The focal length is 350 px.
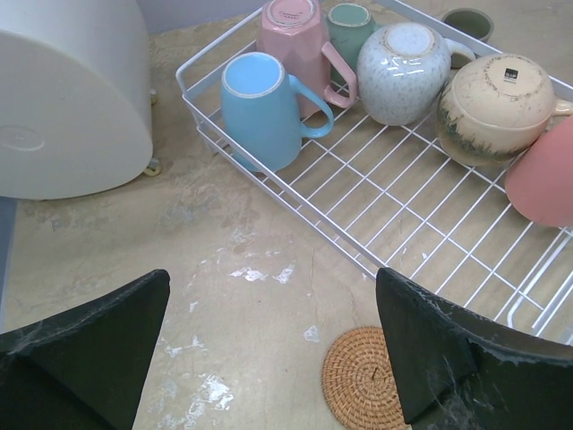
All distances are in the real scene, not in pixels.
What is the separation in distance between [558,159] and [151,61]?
553 mm

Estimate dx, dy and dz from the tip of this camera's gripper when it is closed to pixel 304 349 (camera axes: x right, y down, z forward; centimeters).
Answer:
(2.2, 11.1, 20.9)

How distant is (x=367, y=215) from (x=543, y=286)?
19.9 centimetres

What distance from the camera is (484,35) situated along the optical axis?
0.459m

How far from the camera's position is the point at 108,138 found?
352mm

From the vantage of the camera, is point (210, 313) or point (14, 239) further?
point (14, 239)

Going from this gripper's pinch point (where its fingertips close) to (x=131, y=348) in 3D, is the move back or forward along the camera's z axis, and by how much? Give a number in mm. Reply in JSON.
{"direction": "back", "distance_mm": 36}

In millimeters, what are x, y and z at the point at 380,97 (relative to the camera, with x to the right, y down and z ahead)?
(95, -128, 367)

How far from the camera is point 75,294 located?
0.399 metres

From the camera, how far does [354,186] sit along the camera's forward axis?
42.8cm

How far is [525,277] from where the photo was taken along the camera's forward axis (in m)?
0.369

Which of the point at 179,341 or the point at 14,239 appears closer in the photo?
the point at 179,341

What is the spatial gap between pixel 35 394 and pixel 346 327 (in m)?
0.322

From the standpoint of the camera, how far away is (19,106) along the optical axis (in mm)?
294

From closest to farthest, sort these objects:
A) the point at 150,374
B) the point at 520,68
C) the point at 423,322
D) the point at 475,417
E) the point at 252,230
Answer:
the point at 475,417
the point at 423,322
the point at 520,68
the point at 150,374
the point at 252,230

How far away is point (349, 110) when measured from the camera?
1.556 feet

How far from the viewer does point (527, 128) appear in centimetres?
31.0

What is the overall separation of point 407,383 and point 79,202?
0.466 meters

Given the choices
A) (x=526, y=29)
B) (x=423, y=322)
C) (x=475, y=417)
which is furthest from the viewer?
(x=526, y=29)

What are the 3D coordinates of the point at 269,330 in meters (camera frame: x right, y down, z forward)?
(-0.023, 0.118, 0.368)

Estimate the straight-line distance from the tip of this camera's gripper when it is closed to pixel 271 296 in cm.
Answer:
24.2

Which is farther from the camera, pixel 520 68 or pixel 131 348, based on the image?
pixel 520 68

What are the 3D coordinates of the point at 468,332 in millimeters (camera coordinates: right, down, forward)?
(41, 26, 79)

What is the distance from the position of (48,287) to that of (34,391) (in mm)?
410

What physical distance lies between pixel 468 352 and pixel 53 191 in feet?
1.566

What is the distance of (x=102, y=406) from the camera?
0.095 m

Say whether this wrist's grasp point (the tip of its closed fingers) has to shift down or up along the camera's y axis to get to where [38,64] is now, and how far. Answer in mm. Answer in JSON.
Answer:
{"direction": "up", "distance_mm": 143}
